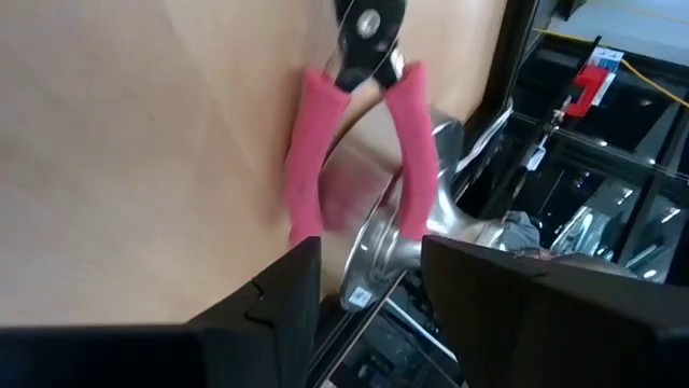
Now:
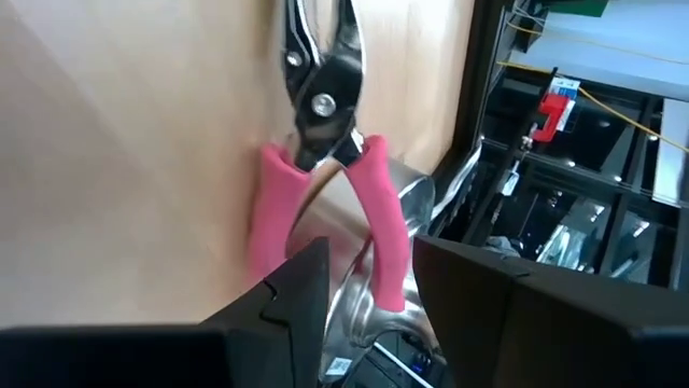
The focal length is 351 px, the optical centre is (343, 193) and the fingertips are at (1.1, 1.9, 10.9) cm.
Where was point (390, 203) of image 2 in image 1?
[425, 131]
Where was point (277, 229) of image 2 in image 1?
[313, 152]
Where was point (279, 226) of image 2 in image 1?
[315, 150]
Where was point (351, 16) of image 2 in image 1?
out of view
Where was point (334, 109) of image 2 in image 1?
[378, 27]
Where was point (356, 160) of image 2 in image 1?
[396, 84]
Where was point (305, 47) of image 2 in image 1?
out of view
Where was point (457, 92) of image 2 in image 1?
[490, 54]
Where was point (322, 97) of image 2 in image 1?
[368, 15]
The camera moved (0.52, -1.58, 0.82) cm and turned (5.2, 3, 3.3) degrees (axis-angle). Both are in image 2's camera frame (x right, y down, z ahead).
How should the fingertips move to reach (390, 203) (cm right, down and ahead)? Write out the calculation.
Match in image 1: (425, 131)
Lens distortion: small
Corrected for the turn = (425, 131) rotated by (-5.2, -3, -3.3) degrees = (402, 160)
Disparity in y = 160 - 203 = -43 px
Pixels from centre = 160 - 193 = -33 px
Depth = (focal length * move down - pixels from centre * move ahead) / disparity = (351 * (-1.58) - (-33) * 0.82) / (-43) = (-554.58 - (-27.06)) / (-43) = -527.52 / (-43) = 12.3 cm
Right of the camera = (x - centre x) * depth / focal length = (390 - 343) * 12.3 / 351 = 1.6 cm
Down from the camera = (y - centre y) * depth / focal length = (203 - 193) * 12.3 / 351 = 0.4 cm
Offset = (right, down, depth) - fingertips = (1.6, 0.4, 12.3) - (1.1, 1.9, 10.9) = (0.5, -1.5, 1.4) cm
Between the fingers? no
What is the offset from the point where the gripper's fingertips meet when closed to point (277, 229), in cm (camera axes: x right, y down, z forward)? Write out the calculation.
Match in image 1: (313, 152)
Lens distortion: small
Corrected for the turn = (313, 152) rotated by (-5.2, -3, -3.3) degrees = (293, 186)
Disparity in y = 186 - 229 = -43 px
Pixels from centre = 186 - 193 = -7 px
Depth = (focal length * move down - pixels from centre * move ahead) / disparity = (351 * (-1.58) - (-7) * 0.82) / (-43) = (-554.58 - (-5.74)) / (-43) = -548.84 / (-43) = 12.8 cm
Right of the camera = (x - centre x) * depth / focal length = (277 - 343) * 12.8 / 351 = -2.4 cm
Down from the camera = (y - centre y) * depth / focal length = (229 - 193) * 12.8 / 351 = 1.3 cm
Offset = (right, down, depth) - fingertips = (-2.4, 1.3, 12.8) - (1.1, 1.9, 10.9) = (-3.5, -0.6, 1.9) cm
Between the fingers? no
